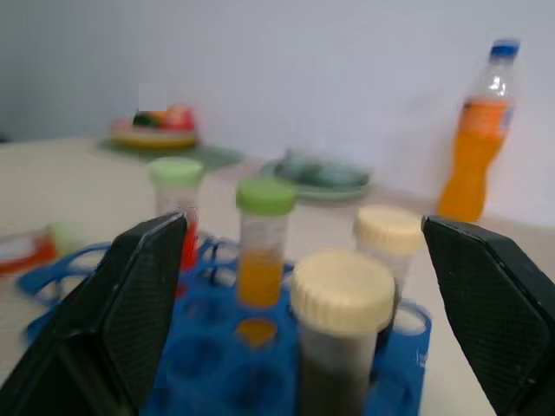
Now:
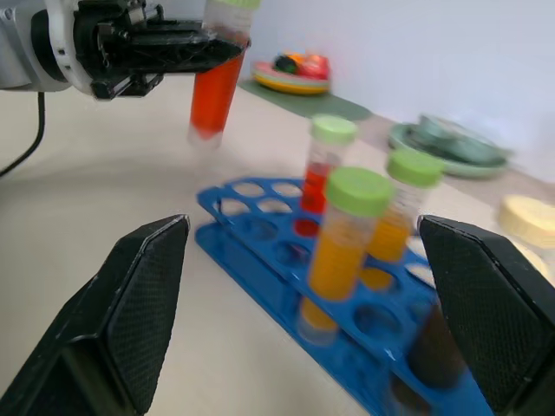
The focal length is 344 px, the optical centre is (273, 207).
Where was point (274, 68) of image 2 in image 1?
[133, 124]
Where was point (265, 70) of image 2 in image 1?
[123, 128]
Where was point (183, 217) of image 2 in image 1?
on the gripper
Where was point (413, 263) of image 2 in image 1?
hidden
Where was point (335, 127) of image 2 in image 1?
[178, 169]
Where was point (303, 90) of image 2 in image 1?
[169, 143]
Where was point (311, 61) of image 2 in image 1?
[174, 112]
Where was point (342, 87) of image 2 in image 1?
[209, 135]
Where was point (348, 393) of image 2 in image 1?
out of view
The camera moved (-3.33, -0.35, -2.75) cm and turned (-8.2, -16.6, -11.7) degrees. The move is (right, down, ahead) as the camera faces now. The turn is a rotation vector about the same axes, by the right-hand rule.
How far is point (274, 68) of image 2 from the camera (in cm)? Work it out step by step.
Same point in image 1: (133, 124)
Lens distortion: small
Without the rotation = (133, 124) rotated by (8.2, 16.6, 11.7) degrees = (259, 60)
Shift in x = 259 - 274 = -15 px
Pixels from centre = 259 - 273 = -14 px
Depth = (focal length * move right - pixels from centre * move ahead) / shift = (344 * (-3.33) - (-14) * (-2.75)) / (-15) = (-1145.52 - 38.5) / (-15) = -1184.02 / (-15) = 78.9 cm
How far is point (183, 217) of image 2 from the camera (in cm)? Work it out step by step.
Same point in image 1: it moves with the camera, so can't triangulate
Depth: about 9.7 cm
